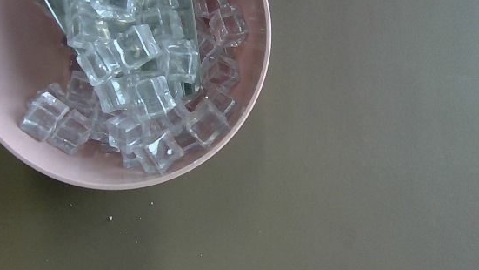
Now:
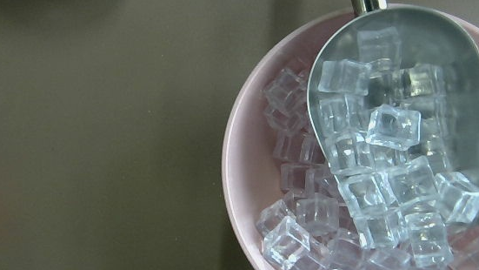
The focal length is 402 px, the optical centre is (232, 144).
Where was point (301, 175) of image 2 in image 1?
hidden
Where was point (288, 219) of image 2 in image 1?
[45, 95]
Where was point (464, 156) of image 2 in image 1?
[188, 25]
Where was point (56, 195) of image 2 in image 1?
out of view
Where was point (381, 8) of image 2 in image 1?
out of view
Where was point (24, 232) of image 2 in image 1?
out of view
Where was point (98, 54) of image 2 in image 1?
out of view
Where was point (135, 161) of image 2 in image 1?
out of view
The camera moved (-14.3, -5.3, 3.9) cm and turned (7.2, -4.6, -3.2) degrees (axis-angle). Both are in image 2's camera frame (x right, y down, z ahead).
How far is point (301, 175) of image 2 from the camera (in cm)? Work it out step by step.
In image 1: hidden, so can't triangulate
Depth by eye ≈ 29.8 cm
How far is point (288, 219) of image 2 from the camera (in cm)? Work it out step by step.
In image 1: (45, 95)
Lens distortion: small
Corrected for the turn = (45, 95) rotated by (-7.2, 4.6, 3.2) degrees = (86, 137)
Parallax in x = 86 − 288 = -202 px
Pixels from centre = 86 − 232 = -146 px
Depth = (focal length × move right − pixels from centre × move ahead) / parallax = (402 × (-14.3) − (-146) × 3.9) / (-202) = (-5748.6 − (-569.4)) / (-202) = -5179.2 / (-202) = 25.6 cm
